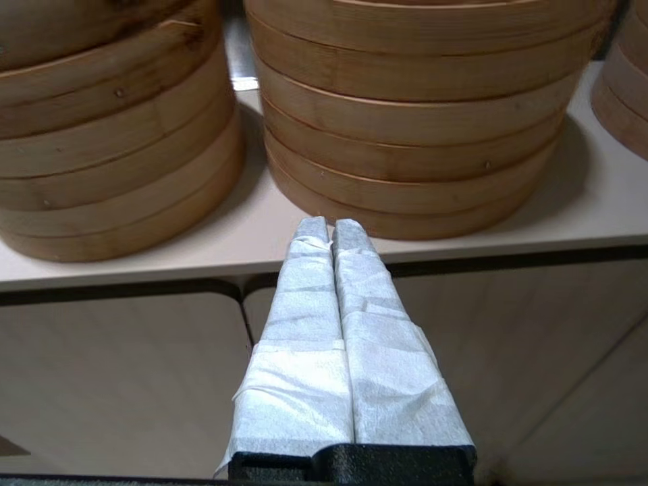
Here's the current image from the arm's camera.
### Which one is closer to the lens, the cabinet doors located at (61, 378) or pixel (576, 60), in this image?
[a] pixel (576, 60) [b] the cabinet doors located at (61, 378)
[a]

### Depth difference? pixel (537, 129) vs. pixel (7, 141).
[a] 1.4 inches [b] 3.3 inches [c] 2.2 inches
[c]

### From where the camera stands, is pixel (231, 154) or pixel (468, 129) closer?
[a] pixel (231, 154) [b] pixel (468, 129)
[b]

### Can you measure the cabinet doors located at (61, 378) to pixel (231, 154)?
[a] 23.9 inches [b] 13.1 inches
[b]

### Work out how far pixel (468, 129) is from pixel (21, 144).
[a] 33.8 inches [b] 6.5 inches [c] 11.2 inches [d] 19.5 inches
[c]

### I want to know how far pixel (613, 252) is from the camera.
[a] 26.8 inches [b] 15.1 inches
[b]

